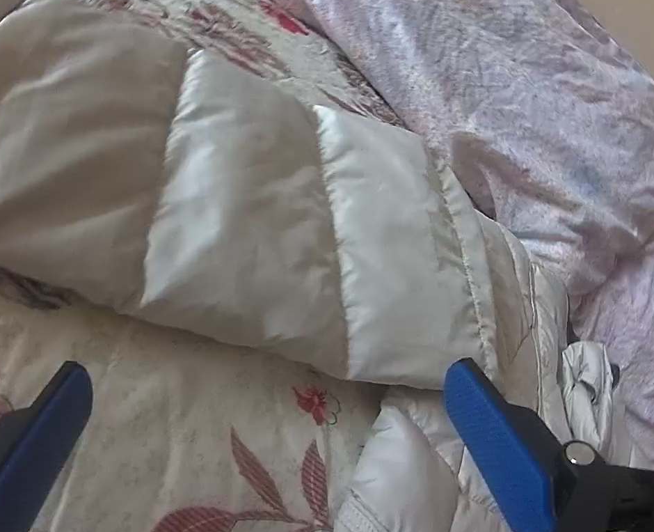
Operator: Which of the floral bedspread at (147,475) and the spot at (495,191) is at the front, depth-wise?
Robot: the floral bedspread at (147,475)
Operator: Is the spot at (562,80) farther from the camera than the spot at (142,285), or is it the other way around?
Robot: the spot at (562,80)
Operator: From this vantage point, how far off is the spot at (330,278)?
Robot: 0.19 m
